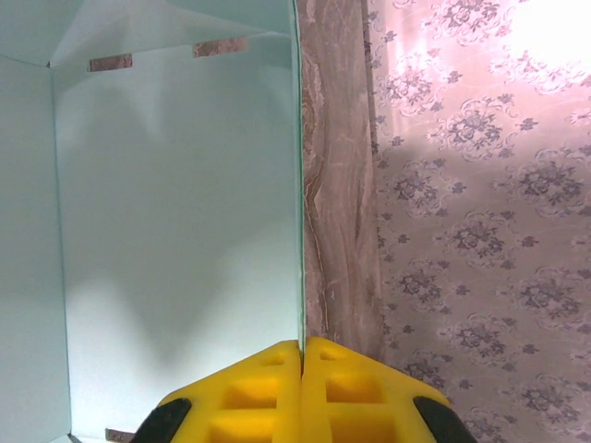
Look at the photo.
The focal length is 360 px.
Estimate depth: the spot at (327,294). In cm, please.
Answer: 31.7 cm
What's the distance to the spot at (352,245) from the camera position in cm?
Answer: 35.6 cm
For this image, is the spot at (533,254) less than 70 cm away from the camera? Yes or no?
Answer: yes
i need the depth for the spot at (408,220)
In cm, please.
Answer: 42.7 cm
Let me check the distance from the spot at (352,245) to the spot at (458,102). In cm, please.
Answer: 18.8 cm
